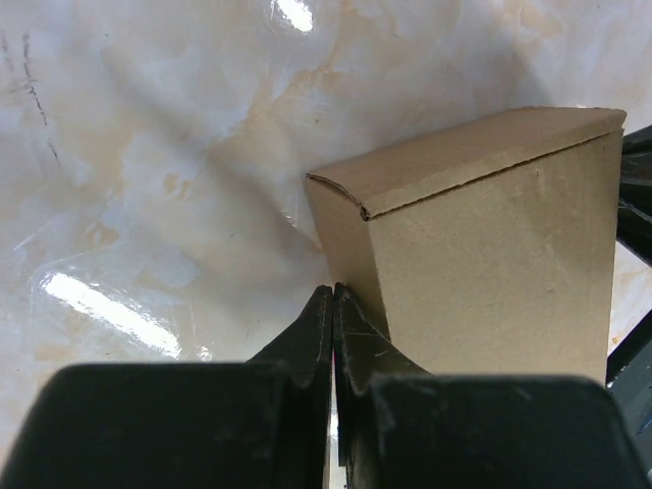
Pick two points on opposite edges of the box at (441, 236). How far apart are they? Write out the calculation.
Actual span: about 10.5 cm
Opposite edges: (317, 230), (613, 245)
Span in pixels = sqrt((613 - 317)^2 + (245 - 230)^2) = 296 px
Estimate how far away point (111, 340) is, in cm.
14.3
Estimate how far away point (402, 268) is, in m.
0.112
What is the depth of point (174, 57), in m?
0.121
